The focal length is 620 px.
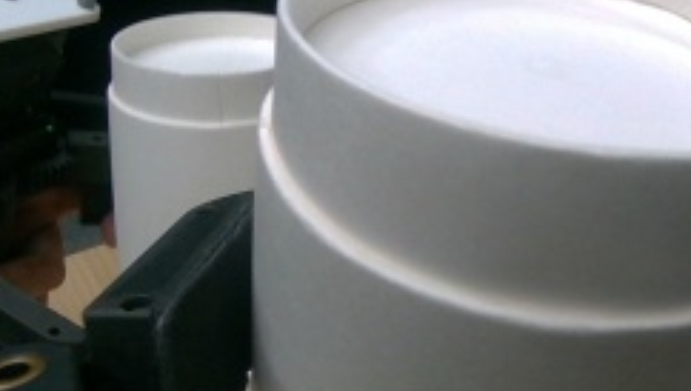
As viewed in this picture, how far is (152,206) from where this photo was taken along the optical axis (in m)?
0.198

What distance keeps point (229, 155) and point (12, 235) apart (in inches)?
5.83

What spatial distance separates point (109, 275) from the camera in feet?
2.005

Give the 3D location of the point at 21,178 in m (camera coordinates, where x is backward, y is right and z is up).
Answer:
(-0.258, -0.124, 0.007)

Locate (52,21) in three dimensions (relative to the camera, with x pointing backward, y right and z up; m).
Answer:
(-0.231, -0.100, 0.061)

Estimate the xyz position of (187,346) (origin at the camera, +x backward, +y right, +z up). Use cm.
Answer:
(-7.0, -1.7, -1.7)

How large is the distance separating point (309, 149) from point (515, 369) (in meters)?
0.026

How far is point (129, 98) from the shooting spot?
7.63 inches

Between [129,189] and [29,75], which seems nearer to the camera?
[129,189]

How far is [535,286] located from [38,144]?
252mm

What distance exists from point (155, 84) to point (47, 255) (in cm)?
16.0

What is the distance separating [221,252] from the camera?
77mm

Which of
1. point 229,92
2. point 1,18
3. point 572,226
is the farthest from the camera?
point 1,18

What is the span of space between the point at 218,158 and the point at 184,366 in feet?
0.408

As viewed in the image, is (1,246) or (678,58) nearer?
(678,58)

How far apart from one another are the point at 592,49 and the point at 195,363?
0.060 meters

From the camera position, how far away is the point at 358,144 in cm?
5.1

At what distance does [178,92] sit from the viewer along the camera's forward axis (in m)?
0.185

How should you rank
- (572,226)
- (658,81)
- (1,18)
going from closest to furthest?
(572,226) < (658,81) < (1,18)

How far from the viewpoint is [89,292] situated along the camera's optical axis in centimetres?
59.1

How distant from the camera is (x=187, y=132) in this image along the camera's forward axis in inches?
7.35

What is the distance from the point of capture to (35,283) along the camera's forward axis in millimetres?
301

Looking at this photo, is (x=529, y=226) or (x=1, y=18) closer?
(x=529, y=226)
